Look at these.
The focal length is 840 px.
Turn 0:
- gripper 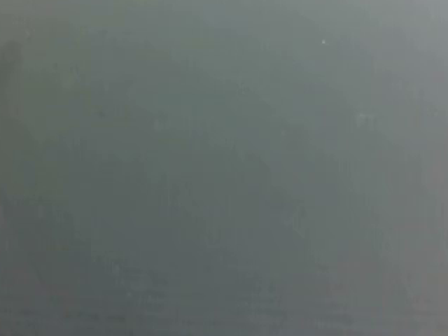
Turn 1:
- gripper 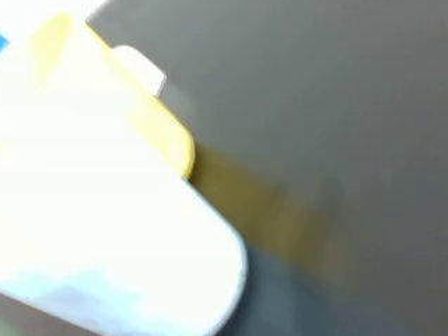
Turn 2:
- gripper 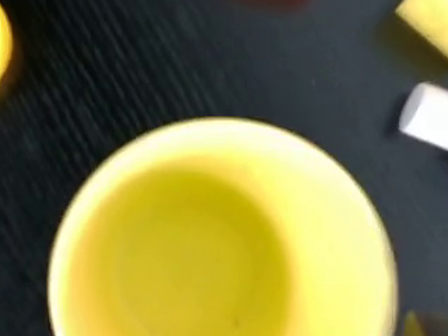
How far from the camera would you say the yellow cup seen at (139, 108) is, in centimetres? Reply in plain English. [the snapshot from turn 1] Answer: In camera coordinates, the yellow cup seen at (139, 108) has a depth of 32.4 cm.
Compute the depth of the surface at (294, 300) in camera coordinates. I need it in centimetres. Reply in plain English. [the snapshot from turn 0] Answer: The camera is separated from the surface at (294, 300) by 19.7 cm.
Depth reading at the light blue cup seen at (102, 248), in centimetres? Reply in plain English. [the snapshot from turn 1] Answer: The z-distance from the camera to the light blue cup seen at (102, 248) is 24.4 cm.
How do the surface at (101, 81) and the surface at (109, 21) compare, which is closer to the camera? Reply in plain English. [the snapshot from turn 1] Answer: Weighing the surface at (101, 81) against the surface at (109, 21) for camera distance, the nearer is the surface at (101, 81).
